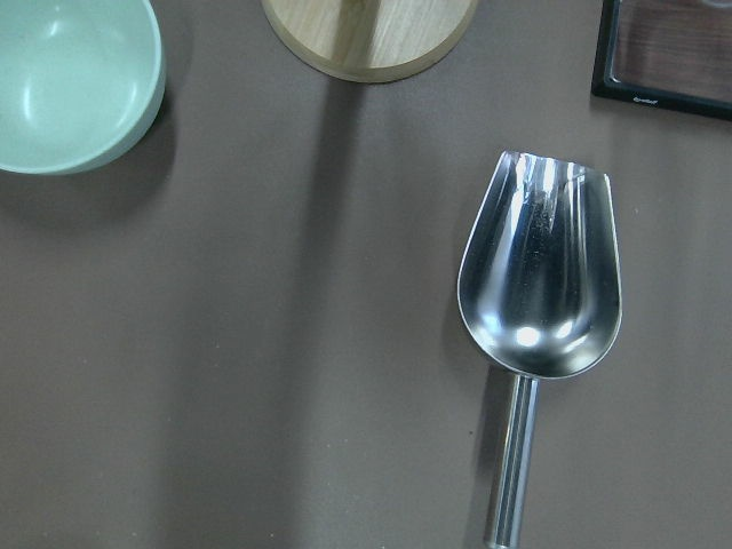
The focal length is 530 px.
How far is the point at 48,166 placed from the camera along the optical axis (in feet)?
1.01

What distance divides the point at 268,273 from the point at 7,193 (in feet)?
0.58

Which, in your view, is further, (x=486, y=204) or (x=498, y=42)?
(x=498, y=42)

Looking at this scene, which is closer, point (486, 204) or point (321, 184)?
point (486, 204)

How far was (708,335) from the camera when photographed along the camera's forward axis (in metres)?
0.35

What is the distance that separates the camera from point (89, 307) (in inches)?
13.29

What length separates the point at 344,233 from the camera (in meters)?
0.35

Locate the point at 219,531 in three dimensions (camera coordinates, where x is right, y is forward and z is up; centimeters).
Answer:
(-9.3, 33.0, -16.1)

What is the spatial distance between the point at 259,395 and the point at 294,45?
0.752ft

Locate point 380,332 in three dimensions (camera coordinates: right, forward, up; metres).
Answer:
(0.008, 0.342, -0.039)

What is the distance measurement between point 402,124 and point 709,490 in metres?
0.31

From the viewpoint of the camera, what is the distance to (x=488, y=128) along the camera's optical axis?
1.163 feet

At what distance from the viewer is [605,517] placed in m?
0.34

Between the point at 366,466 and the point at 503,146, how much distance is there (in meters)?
0.23

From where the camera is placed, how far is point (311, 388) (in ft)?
1.11

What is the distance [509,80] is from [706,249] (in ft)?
0.57

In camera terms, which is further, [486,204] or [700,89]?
[700,89]

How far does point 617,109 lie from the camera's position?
0.36 meters

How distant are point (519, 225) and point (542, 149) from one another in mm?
62

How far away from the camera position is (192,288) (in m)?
0.34

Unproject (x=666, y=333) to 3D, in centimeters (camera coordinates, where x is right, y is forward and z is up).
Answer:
(19.6, 34.8, -4.0)
